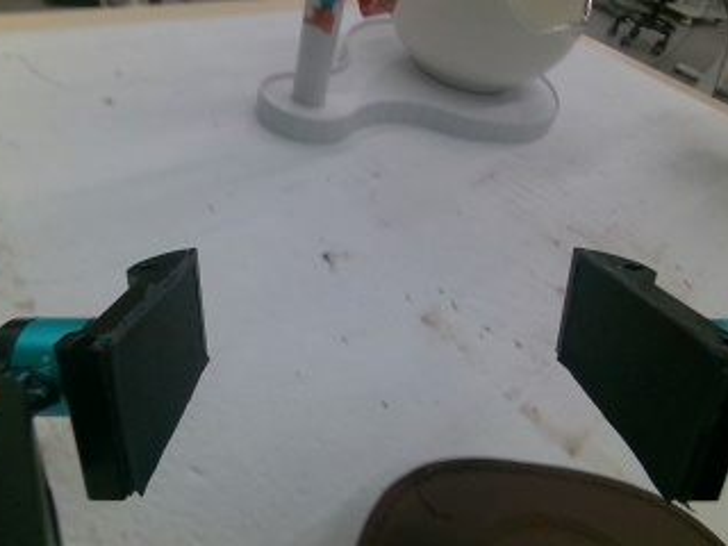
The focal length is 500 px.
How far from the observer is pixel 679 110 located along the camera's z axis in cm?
47.8

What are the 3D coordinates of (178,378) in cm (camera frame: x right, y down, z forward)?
(-3.4, 1.9, 8.8)

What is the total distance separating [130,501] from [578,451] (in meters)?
0.149

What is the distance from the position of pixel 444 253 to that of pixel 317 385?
0.100m

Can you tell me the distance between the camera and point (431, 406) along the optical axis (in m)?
0.178

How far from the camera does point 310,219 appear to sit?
232 mm

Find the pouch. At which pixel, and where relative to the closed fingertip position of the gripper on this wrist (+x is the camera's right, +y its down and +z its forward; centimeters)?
(526, 515), offset (4.4, 6.4, 3.3)

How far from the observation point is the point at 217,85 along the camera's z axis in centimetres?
30.0

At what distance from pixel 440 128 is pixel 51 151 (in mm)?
224

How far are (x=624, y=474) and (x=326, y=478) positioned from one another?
0.353ft

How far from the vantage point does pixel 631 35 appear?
127.85 inches

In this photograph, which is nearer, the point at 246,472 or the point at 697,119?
the point at 246,472

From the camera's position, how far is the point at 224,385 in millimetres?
162

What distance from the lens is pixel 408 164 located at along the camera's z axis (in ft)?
0.946

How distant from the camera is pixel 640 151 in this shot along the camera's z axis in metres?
0.385

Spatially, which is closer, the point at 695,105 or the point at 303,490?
the point at 303,490

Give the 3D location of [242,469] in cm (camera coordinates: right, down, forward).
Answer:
(-3.6, 5.8, 14.5)

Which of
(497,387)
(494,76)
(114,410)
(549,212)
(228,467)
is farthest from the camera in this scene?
(494,76)
